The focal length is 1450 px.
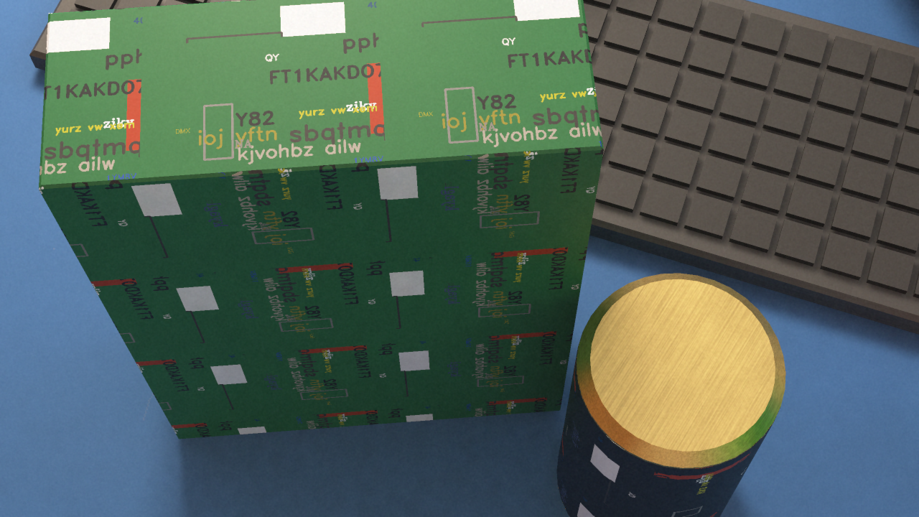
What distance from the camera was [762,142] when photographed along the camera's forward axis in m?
0.611

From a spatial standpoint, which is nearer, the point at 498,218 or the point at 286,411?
the point at 498,218

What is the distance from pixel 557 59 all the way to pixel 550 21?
13mm

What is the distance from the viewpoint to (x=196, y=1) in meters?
0.644

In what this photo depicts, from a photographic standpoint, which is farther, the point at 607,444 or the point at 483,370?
the point at 483,370

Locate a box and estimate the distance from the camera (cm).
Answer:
[329, 202], 40.5 cm

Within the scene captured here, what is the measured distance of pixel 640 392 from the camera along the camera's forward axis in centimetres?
45.1

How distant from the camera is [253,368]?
512 millimetres

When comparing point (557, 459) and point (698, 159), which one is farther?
point (698, 159)

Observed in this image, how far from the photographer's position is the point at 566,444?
1.675 feet

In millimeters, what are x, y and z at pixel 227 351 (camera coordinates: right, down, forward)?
(-79, 32, 496)

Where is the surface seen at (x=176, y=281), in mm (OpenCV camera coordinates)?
(-86, 7, 444)

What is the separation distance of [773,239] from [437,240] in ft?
0.693

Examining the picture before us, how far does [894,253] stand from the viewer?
588 millimetres

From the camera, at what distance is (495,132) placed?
392mm

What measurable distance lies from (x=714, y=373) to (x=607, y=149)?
180 millimetres

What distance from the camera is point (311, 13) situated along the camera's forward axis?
40.9cm

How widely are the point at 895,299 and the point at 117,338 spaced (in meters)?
0.315
